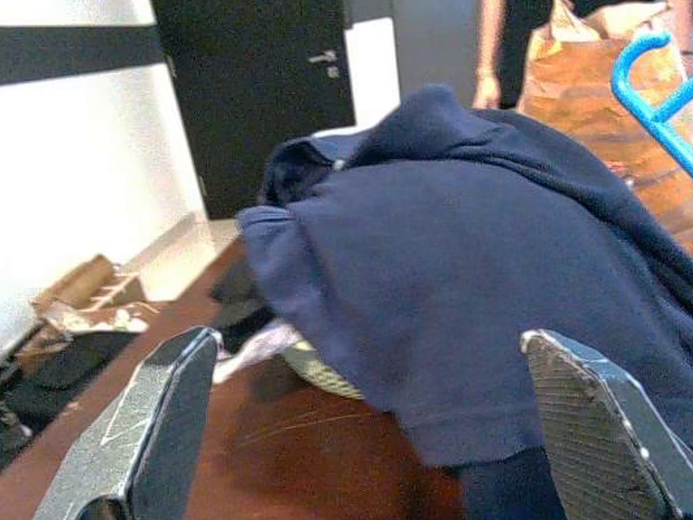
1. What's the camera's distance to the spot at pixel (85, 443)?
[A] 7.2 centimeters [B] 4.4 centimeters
A
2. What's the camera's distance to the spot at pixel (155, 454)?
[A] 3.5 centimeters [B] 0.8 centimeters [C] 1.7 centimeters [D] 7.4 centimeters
D
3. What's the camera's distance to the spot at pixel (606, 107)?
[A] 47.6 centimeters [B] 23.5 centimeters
A
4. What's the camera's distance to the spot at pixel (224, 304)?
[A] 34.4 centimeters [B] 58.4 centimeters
A
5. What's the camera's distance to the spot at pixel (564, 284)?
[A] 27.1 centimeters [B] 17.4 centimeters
A
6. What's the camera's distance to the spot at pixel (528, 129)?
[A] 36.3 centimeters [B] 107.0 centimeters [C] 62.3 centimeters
A
